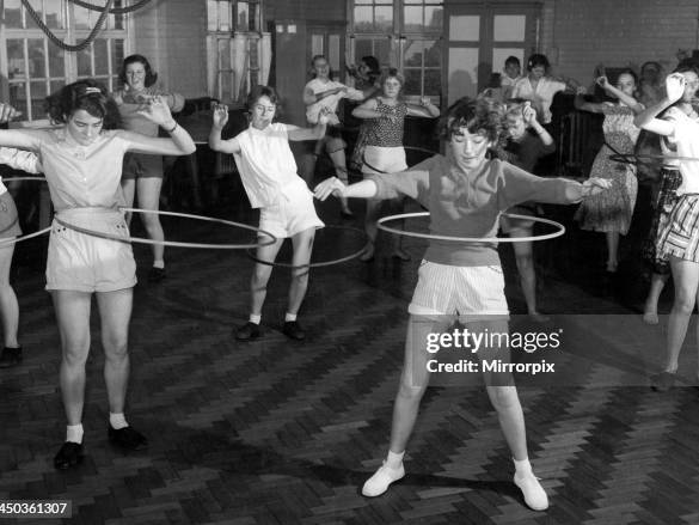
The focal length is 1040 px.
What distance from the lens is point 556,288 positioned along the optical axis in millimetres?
7899

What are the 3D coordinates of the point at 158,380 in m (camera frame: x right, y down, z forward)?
(-1.06, 0.66, 5.76)

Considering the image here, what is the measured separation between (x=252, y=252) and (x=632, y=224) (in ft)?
16.3

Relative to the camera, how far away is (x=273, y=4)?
14.1m

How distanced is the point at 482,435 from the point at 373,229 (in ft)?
12.1

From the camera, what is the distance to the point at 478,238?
4.08 m

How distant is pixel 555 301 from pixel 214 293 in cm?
249

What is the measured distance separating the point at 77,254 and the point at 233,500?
1.24 meters

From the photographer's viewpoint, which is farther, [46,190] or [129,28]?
[129,28]

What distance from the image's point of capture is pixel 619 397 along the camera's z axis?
555 centimetres

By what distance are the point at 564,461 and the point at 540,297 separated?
3.02m

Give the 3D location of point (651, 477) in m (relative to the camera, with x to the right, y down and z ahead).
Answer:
(1.32, 0.94, 4.52)

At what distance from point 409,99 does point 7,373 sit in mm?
10833

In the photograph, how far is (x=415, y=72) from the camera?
626 inches

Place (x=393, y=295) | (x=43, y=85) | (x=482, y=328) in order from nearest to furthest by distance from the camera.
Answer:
(x=482, y=328), (x=393, y=295), (x=43, y=85)

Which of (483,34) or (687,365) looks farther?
(483,34)

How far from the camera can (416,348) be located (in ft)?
13.5

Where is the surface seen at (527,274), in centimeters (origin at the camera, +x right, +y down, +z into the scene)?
(115, 8, 669)

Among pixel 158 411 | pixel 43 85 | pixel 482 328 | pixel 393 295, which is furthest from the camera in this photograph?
pixel 43 85

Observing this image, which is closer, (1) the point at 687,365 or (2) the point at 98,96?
(2) the point at 98,96

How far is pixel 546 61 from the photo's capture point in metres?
12.0

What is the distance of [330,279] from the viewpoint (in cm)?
811

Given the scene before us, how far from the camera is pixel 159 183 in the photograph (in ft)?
25.9
